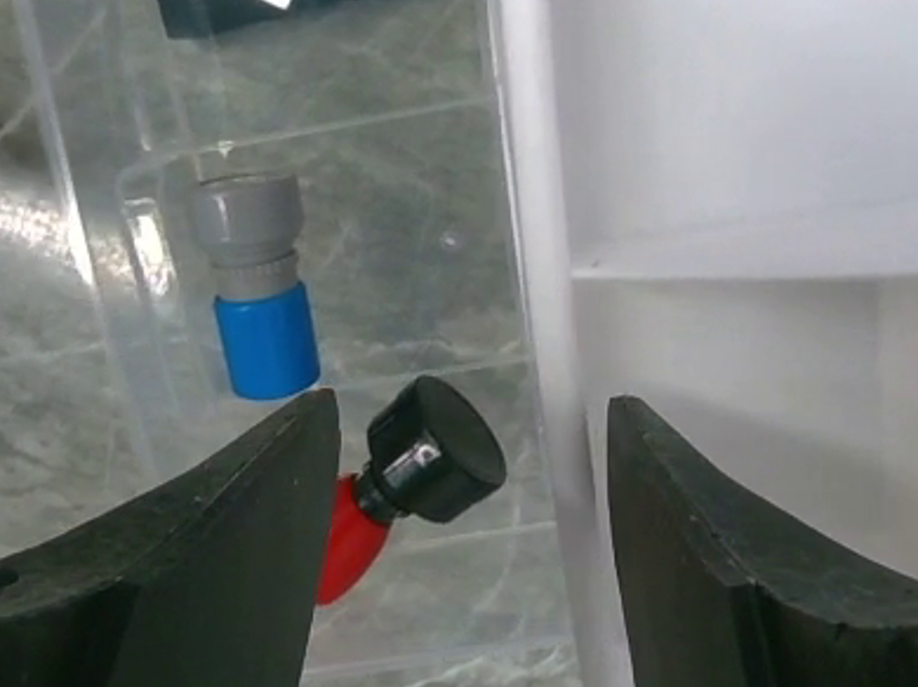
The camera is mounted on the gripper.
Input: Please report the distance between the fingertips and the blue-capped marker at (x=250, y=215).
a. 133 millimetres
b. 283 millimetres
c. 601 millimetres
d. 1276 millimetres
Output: a.
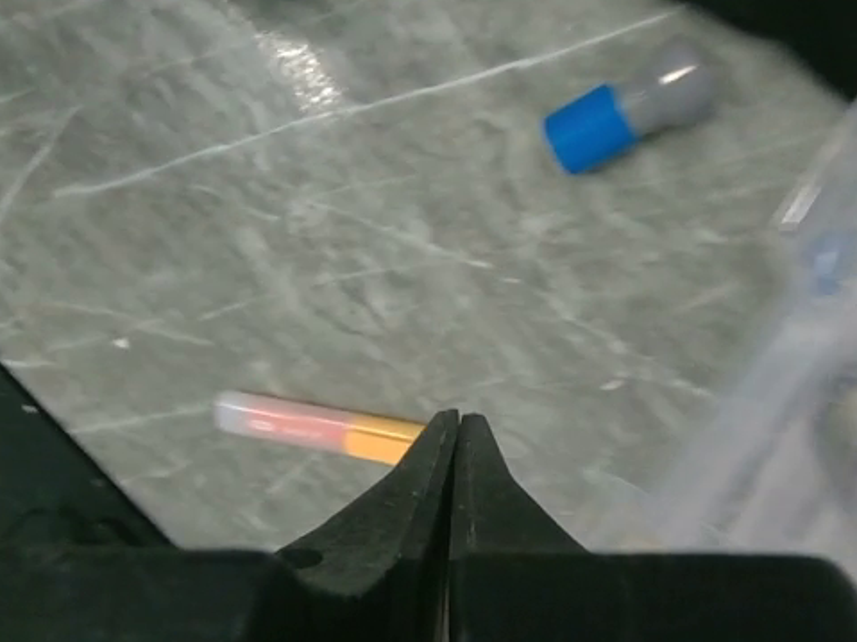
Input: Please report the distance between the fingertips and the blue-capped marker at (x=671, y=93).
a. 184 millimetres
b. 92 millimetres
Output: a.
